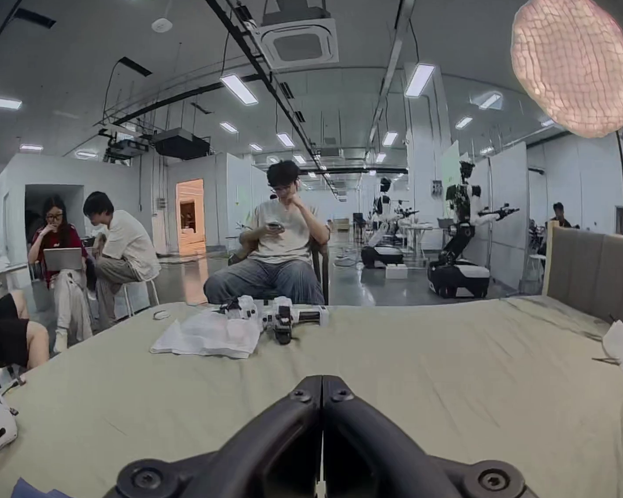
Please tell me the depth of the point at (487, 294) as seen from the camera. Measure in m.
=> 2.40 m
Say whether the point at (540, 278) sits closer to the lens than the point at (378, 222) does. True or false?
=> True
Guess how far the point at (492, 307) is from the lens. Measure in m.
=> 0.85 m
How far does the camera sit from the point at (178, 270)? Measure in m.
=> 4.84 m
